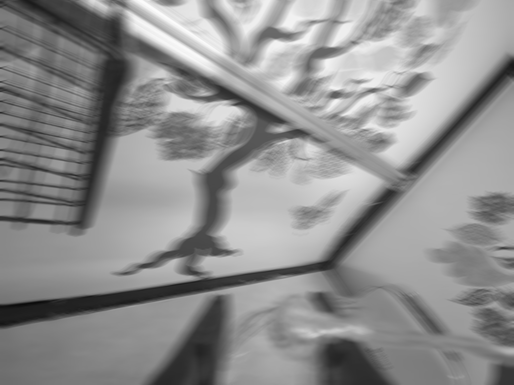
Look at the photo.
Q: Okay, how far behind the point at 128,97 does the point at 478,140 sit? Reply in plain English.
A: The depth of the point at 478,140 exceeds that of the point at 128,97 by 36.2cm.
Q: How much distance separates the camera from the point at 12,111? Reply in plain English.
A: From the viewpoint of this photo, the point at 12,111 is 21.2cm away.
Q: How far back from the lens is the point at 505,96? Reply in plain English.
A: Measured from the camera, the point at 505,96 is 57.6cm away.
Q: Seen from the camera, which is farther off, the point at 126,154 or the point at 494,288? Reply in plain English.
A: From the camera's viewpoint, the farther of the point at 126,154 and the point at 494,288 is the point at 494,288.
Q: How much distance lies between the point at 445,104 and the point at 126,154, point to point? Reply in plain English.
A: A straight line from the point at 445,104 to the point at 126,154 would be 77.0cm long.
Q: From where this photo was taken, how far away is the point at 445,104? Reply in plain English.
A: The z-distance from the camera to the point at 445,104 is 56.8cm.
